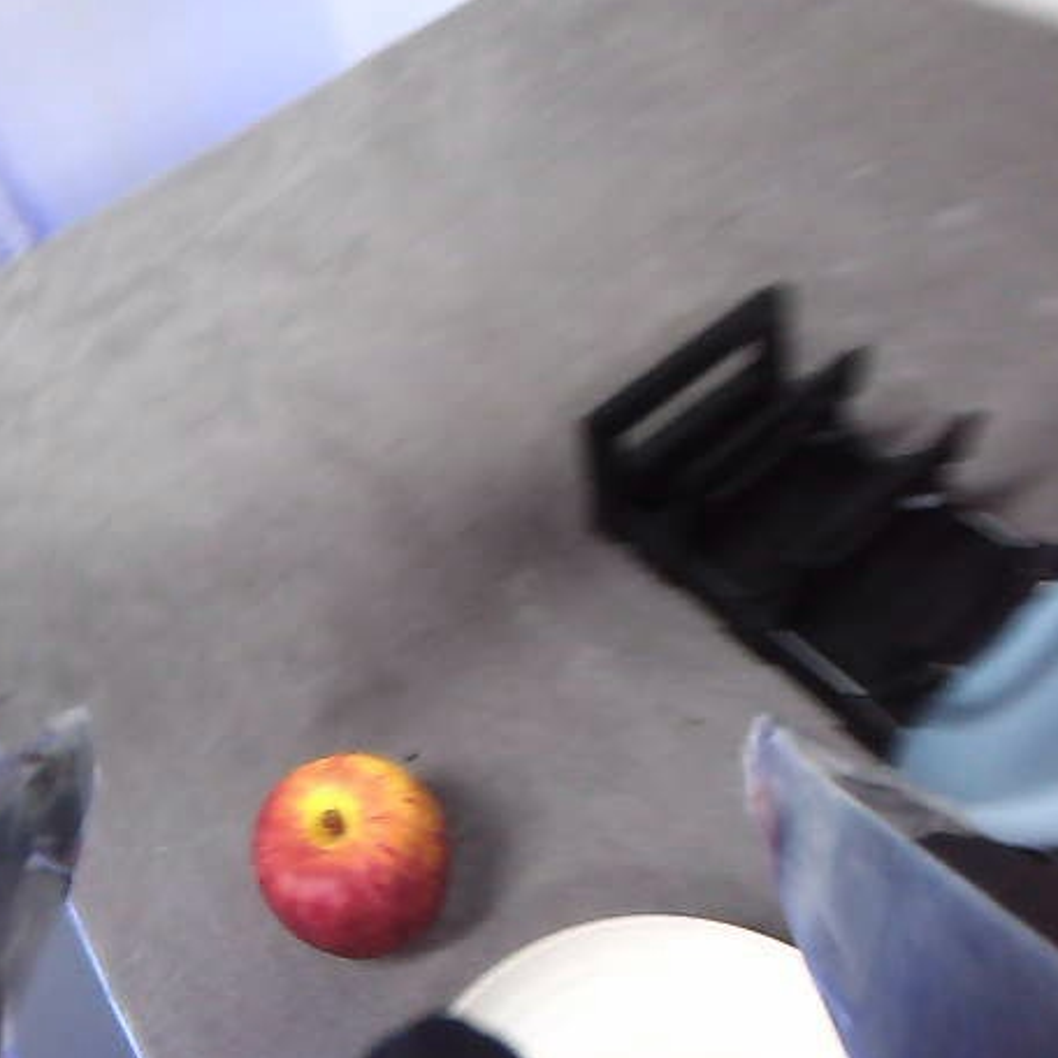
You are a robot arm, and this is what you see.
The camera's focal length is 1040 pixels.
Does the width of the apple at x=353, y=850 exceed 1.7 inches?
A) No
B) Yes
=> B
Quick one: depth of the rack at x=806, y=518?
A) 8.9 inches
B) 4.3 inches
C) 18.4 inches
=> C
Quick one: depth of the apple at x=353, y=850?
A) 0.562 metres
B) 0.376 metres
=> B
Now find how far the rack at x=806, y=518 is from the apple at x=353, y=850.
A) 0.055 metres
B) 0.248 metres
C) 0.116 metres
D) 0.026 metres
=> B
